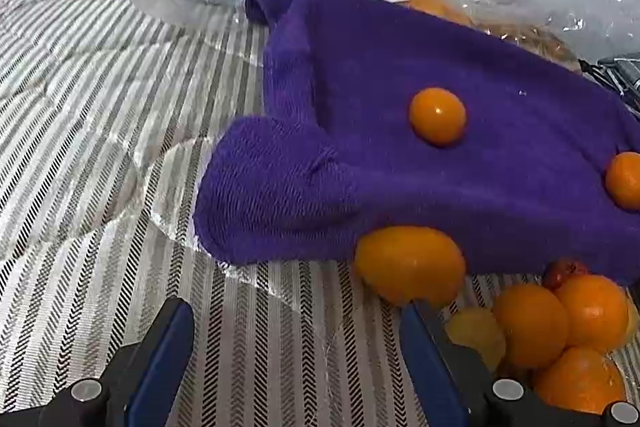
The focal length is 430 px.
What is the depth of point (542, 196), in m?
0.222
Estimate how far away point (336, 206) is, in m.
0.140
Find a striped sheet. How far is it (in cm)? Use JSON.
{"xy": [11, 231], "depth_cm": 13.6}
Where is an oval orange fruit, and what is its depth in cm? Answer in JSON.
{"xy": [405, 265], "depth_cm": 14.1}
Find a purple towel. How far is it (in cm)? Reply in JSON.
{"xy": [332, 165], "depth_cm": 14.1}
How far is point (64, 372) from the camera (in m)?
0.109
